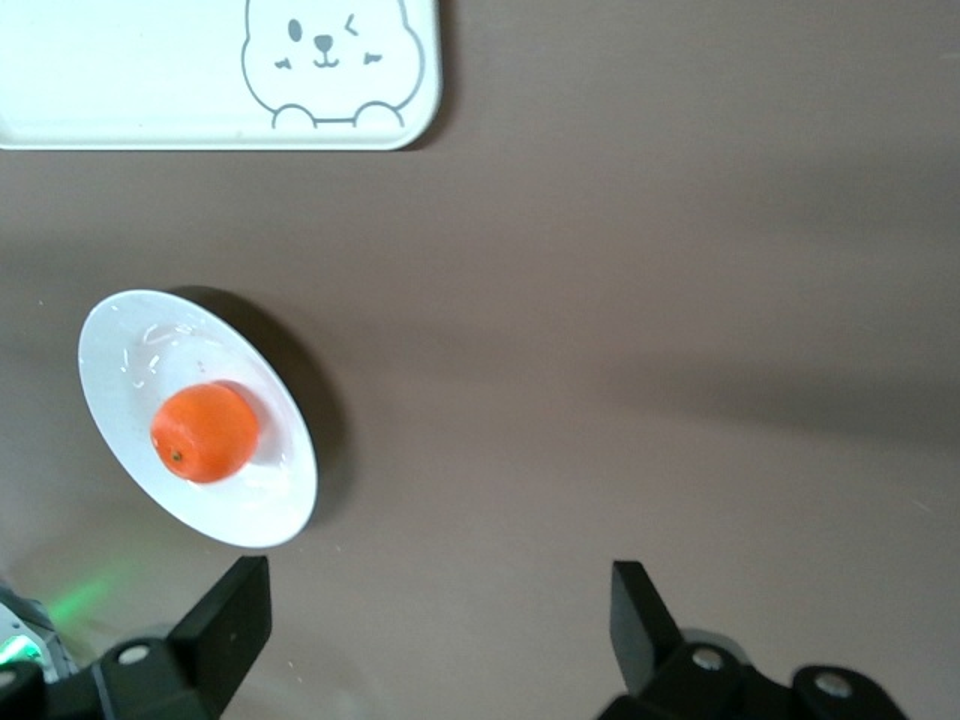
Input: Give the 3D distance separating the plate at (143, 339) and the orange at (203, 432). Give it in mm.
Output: 99
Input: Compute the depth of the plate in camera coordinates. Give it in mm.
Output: 443
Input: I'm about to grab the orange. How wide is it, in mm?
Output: 72
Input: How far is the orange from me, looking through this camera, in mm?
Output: 407
